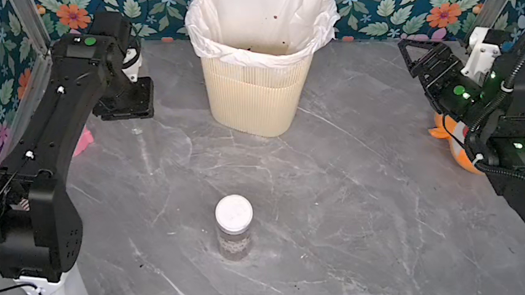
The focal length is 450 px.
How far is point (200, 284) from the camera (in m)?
0.841
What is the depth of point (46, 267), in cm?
48.9
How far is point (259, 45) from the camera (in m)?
1.027
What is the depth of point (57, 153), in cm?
50.4
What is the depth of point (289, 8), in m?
0.975
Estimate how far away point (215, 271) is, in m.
0.853
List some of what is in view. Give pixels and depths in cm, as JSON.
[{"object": "white plastic bin liner", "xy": [251, 15], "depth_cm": 98.7}]
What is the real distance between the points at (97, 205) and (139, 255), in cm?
14.4
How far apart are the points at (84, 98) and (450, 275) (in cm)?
74.0
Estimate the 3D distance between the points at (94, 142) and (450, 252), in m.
0.775
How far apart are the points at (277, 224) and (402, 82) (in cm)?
50.0
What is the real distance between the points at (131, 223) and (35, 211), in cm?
48.8
